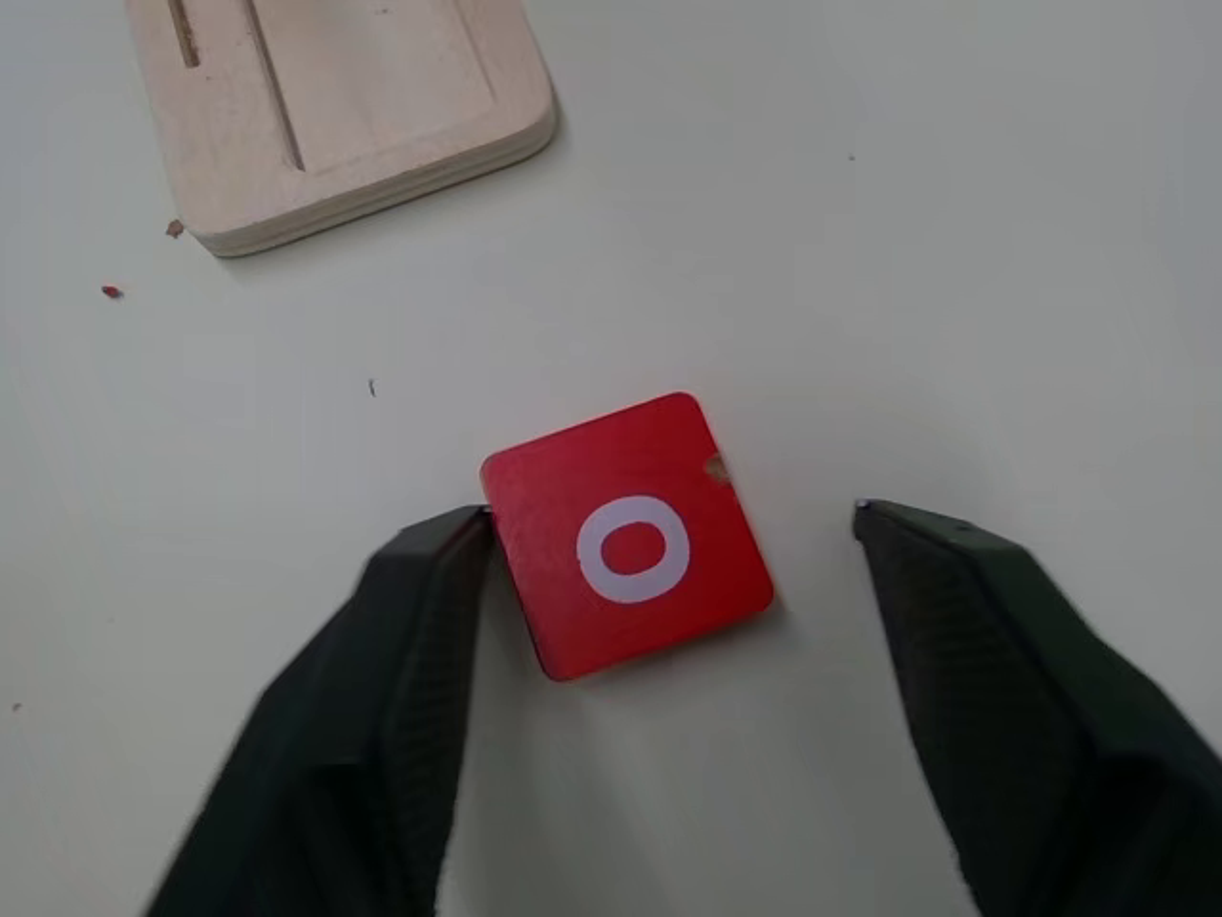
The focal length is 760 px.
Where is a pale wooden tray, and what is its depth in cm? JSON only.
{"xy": [308, 115], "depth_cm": 12.3}
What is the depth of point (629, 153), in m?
0.127
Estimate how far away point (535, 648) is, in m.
0.094
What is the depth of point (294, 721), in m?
0.062
